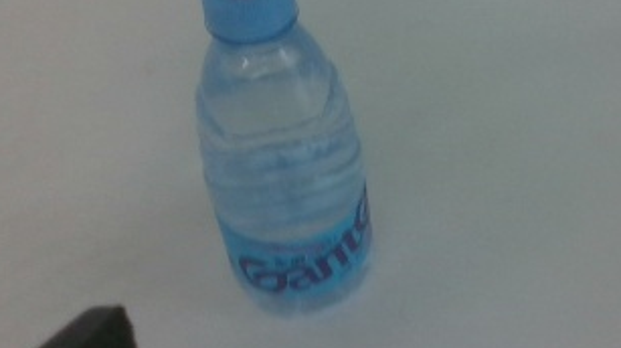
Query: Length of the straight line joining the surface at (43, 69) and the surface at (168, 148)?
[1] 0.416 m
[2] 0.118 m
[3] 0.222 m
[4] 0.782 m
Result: 2
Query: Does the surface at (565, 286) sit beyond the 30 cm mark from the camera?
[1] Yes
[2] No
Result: 1
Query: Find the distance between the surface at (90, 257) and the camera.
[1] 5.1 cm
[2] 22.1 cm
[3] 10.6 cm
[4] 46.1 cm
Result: 4
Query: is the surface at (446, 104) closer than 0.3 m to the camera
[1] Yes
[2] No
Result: 2
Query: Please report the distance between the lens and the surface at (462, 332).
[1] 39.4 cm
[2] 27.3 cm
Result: 1
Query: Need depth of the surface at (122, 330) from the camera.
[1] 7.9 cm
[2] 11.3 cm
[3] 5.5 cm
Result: 2
